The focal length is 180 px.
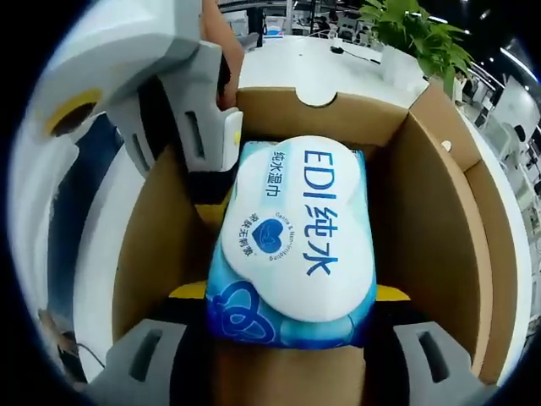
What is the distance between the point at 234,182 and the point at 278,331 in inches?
3.19

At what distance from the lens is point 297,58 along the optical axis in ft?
1.397

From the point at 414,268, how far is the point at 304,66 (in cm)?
51.4

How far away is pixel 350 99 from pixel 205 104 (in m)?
0.091

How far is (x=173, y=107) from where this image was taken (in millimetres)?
62

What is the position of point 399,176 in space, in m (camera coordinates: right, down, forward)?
(0.092, -0.023, 0.117)

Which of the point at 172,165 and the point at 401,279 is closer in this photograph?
the point at 172,165

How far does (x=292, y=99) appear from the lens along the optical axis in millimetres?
101

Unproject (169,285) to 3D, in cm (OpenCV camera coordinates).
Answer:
(-6.1, 4.3, 7.6)

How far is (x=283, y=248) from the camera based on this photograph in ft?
0.251

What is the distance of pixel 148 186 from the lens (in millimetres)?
63

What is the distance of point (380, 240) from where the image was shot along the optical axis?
13.4 centimetres

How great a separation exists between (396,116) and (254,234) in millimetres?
129

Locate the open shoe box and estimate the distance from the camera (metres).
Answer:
[423, 211], 0.090 metres

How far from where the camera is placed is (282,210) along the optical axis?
8.5 centimetres

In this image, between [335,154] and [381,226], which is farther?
[381,226]

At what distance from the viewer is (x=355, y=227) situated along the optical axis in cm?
8.1

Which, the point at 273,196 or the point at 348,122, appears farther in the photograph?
the point at 348,122
